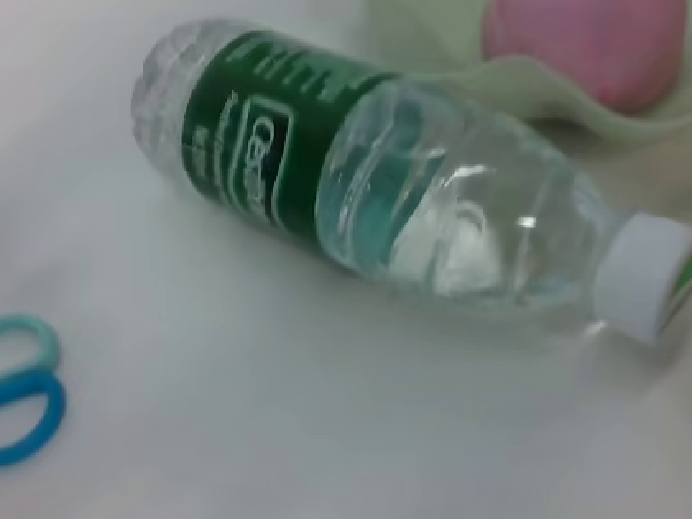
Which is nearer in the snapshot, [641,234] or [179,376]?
[641,234]

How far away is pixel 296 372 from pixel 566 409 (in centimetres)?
7.8

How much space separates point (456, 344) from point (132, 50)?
20.6 cm

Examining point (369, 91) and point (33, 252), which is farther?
point (33, 252)

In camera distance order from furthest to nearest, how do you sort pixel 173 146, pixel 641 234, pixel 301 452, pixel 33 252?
pixel 33 252, pixel 173 146, pixel 301 452, pixel 641 234

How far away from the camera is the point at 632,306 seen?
24.5 cm

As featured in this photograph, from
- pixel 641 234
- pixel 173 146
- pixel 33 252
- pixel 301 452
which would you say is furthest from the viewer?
pixel 33 252

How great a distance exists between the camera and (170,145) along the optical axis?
1.013 feet

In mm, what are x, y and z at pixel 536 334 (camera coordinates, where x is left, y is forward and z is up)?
(-55, 286, -22)

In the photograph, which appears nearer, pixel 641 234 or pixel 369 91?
pixel 641 234

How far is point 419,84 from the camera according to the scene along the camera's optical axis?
0.920ft

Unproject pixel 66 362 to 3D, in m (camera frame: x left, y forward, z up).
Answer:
(0.087, 0.312, -0.032)

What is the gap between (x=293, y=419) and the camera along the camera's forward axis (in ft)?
0.928

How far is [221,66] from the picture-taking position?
29.8cm

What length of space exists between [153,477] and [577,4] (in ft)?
0.615

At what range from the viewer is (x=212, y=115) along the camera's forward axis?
0.294 m

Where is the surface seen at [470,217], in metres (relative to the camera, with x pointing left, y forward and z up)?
(-0.033, 0.261, 0.011)

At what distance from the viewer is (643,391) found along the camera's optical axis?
0.879ft

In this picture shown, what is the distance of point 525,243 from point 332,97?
68mm

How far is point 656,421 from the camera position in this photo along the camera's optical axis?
0.262m

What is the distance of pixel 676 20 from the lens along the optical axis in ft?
1.008

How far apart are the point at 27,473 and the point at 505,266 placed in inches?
5.82

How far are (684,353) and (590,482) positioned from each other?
0.047 m
